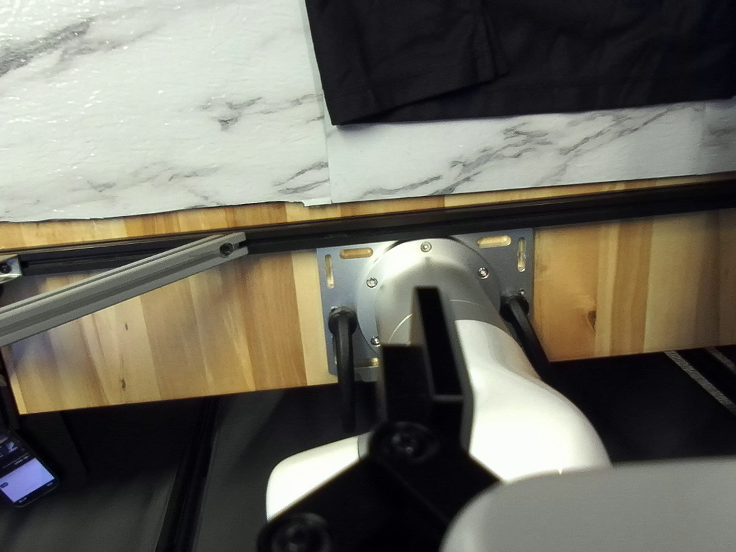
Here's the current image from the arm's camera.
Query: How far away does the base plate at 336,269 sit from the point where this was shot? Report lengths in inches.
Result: I'd say 24.2 inches.
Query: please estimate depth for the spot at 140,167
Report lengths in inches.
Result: Maybe 22.6 inches.
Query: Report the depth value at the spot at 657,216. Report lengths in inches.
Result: I'd say 24.5 inches.
